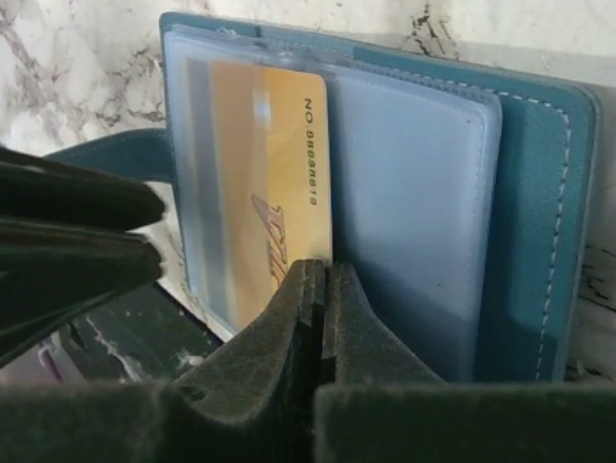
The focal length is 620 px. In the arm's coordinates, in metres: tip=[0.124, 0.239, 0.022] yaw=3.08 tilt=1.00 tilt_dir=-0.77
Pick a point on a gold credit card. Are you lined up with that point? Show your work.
Gold credit card: at (265, 99)
Spot straight below the gripper: (369, 262)
Gap right in the picture ~ -0.023 m
Gap up in the picture ~ 0.040 m
Picture right, in the arm's axes = (cos(yaw), sin(yaw)) = (cos(3.08), sin(3.08)) = (-0.998, 0.062)
Picture up, in the arm's axes = (-sin(yaw), cos(yaw)) = (-0.062, -0.998)
Move = gap right * picture right + gap up * picture up = -0.023 * (-0.998, 0.062) + 0.040 * (-0.062, -0.998) = (0.020, -0.041) m
New position = tip + move = (0.124, 0.239) + (0.020, -0.041) = (0.144, 0.198) m
Distance to move = sqrt(0.020**2 + (-0.041)**2) = 0.046 m
Lined up (within 0.02 m)? 0.046 >= 0.02, so no
